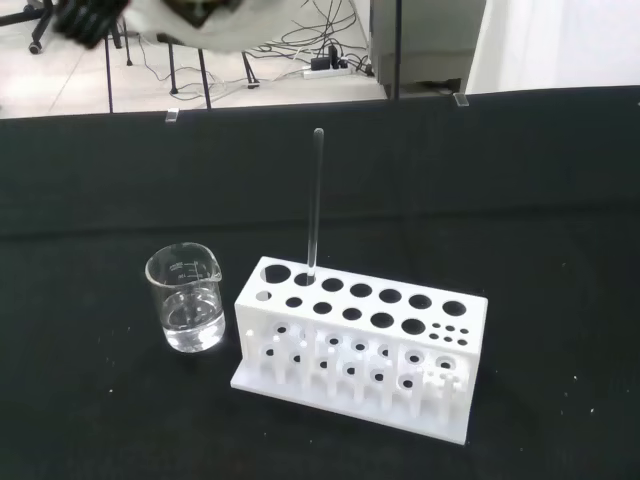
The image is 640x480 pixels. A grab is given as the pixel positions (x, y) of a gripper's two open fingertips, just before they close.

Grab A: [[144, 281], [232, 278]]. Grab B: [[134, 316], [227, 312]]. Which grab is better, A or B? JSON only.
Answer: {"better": "A", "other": "slips"}

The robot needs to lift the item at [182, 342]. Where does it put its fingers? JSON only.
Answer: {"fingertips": [[140, 294], [229, 273]]}

